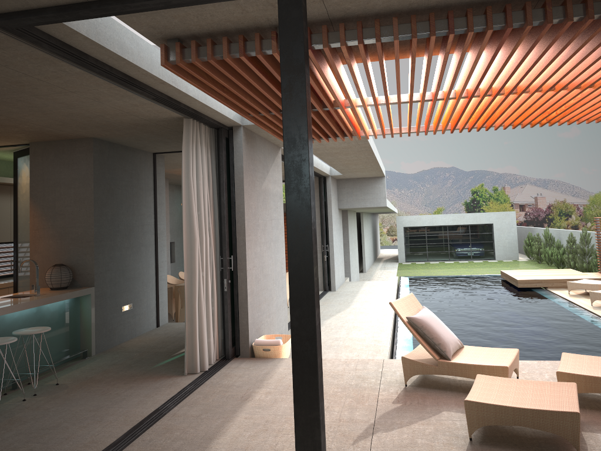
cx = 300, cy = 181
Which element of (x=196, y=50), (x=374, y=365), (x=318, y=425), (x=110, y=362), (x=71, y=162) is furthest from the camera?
(x=71, y=162)

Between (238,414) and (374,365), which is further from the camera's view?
(374,365)

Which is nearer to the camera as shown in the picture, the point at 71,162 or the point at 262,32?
the point at 262,32

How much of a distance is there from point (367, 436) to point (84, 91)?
3857mm

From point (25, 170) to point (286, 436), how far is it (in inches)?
234

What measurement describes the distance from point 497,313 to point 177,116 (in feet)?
25.1

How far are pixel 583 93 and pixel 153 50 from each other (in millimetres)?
4082

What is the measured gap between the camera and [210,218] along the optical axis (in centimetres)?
650

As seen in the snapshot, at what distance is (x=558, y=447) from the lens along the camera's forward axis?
3709 millimetres

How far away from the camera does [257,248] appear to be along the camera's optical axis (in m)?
7.16

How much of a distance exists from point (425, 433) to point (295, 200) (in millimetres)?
2633

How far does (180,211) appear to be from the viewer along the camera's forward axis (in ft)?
53.0

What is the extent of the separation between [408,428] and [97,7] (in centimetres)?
377

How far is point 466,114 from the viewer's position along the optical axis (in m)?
6.09

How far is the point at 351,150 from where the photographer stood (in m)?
9.61

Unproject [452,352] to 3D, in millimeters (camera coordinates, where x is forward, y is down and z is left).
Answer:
(5134, 1683, -1508)

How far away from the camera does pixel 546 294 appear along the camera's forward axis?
12.5m

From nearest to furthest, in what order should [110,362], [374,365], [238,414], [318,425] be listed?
[318,425] → [238,414] → [374,365] → [110,362]

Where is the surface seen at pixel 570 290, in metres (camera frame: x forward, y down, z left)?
(12.37, 2.59, -6.43)

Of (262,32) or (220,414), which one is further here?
(220,414)

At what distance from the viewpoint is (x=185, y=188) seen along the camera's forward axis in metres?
6.05

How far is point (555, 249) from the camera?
924 inches

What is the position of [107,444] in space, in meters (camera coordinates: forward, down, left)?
(4.04, 2.04, 1.51)
